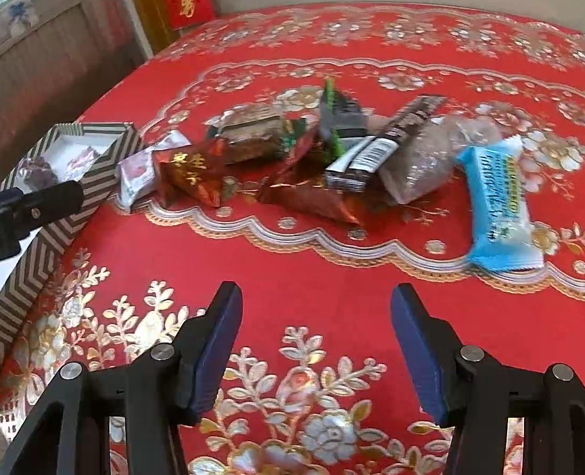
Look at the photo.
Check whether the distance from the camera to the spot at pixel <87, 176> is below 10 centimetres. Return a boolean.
False

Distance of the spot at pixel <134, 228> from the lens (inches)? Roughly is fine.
Approx. 10 inches.

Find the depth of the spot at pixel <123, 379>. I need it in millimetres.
Approx. 73 millimetres.

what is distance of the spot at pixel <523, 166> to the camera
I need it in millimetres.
Approx. 203 millimetres.

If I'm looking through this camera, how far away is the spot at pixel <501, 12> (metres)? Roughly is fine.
Approx. 0.42 metres.

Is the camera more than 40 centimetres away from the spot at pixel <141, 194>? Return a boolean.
False

